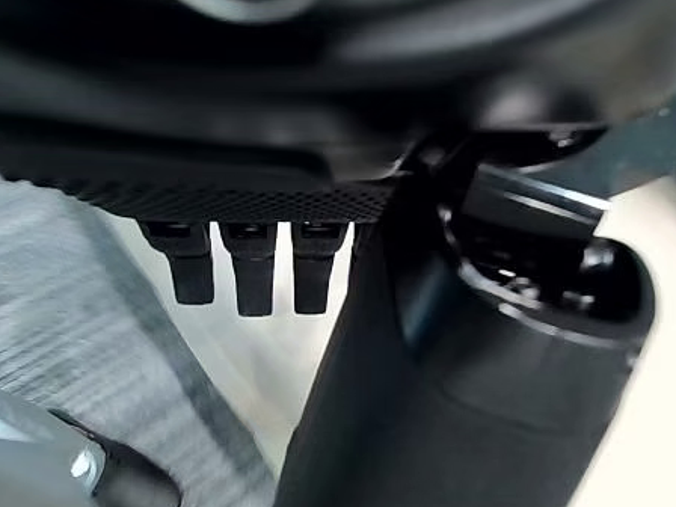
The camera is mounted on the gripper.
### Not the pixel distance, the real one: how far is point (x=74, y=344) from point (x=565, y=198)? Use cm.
64 cm

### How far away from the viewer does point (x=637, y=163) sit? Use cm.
7 cm

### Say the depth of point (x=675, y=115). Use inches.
3 in

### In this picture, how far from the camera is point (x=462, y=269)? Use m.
0.06 m

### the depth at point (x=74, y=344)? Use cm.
57 cm

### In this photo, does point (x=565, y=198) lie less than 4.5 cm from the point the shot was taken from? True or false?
false

